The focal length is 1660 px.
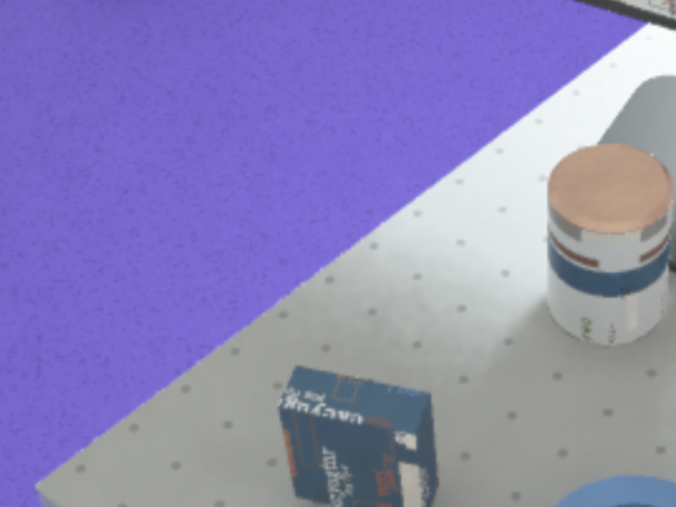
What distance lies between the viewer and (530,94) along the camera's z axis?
2.145 m

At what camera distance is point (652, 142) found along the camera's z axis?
1.129m

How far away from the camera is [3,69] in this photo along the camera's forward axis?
7.470ft

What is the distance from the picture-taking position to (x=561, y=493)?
0.956m

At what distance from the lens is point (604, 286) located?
3.216 ft

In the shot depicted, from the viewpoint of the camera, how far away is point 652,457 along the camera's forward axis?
96.7 cm

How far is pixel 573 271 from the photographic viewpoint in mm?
983
